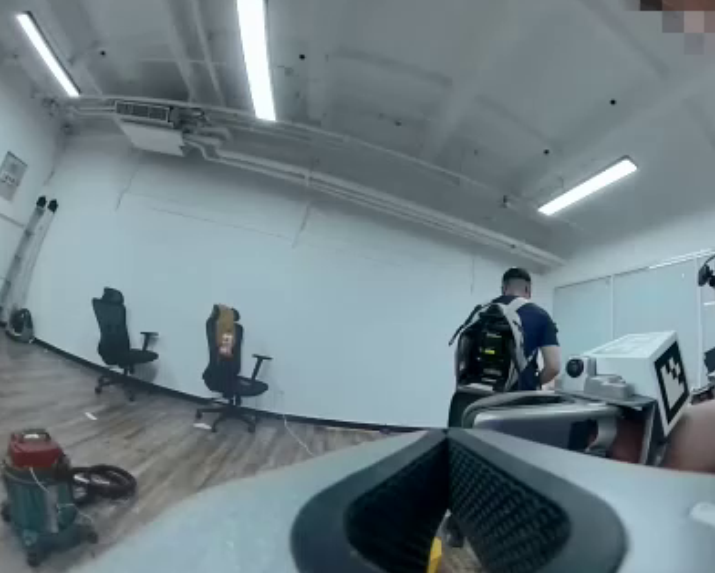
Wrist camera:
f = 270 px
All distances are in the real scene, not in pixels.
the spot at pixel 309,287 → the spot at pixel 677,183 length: 4.64 meters
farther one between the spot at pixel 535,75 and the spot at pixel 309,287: The spot at pixel 309,287
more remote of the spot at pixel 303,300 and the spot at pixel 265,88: The spot at pixel 303,300
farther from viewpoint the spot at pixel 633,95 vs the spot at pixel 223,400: The spot at pixel 223,400
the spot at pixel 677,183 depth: 1.65 meters
